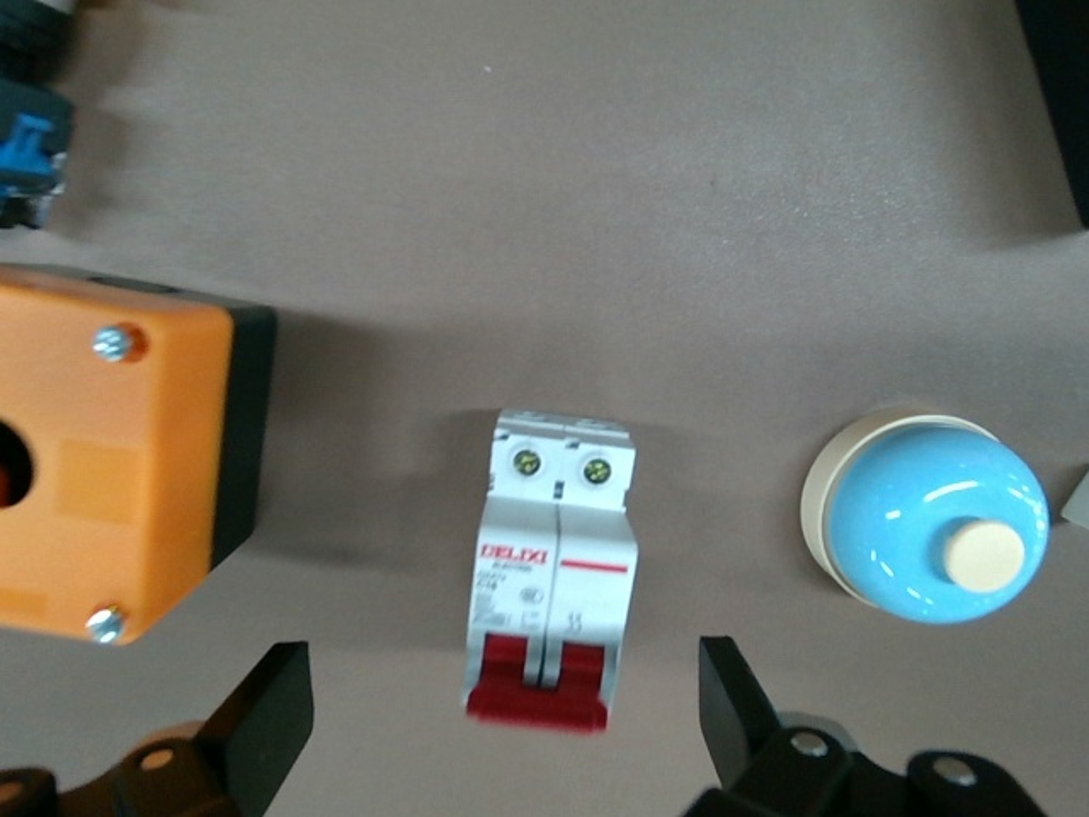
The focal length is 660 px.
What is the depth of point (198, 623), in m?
0.217
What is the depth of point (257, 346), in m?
0.186
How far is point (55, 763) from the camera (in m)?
0.226
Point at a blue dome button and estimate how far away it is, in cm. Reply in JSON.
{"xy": [926, 521], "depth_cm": 17.3}
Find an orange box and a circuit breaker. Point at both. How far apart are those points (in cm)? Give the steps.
Orange box: at (119, 451), depth ≈ 14.0 cm
Circuit breaker: at (555, 567), depth ≈ 14.4 cm
Gap across the image ≈ 9.7 cm
Depth gap = 14.4 - 14.0 = 0.4 cm
Straight-line distance = √(gap across the image² + depth gap²) = √(9.7² + 0.4²) = 9.7 cm
